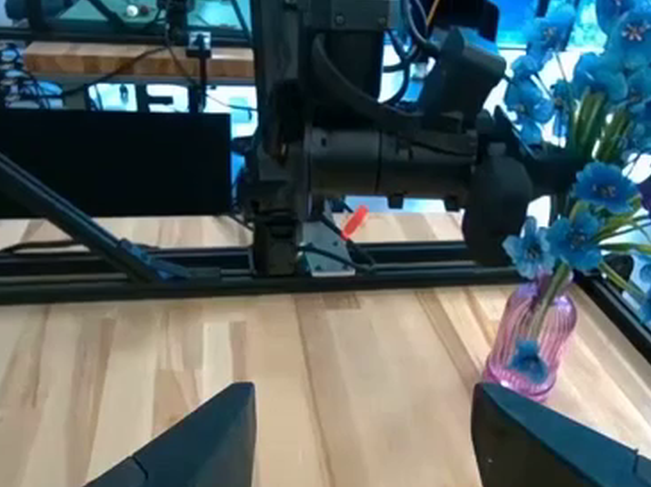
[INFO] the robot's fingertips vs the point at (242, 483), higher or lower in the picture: Higher
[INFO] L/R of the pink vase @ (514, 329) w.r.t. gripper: Right
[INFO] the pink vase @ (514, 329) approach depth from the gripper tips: 38.3cm
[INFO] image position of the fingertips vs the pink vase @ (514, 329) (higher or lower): Lower
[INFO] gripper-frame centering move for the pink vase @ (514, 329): Right 15.9cm; down 13.9cm
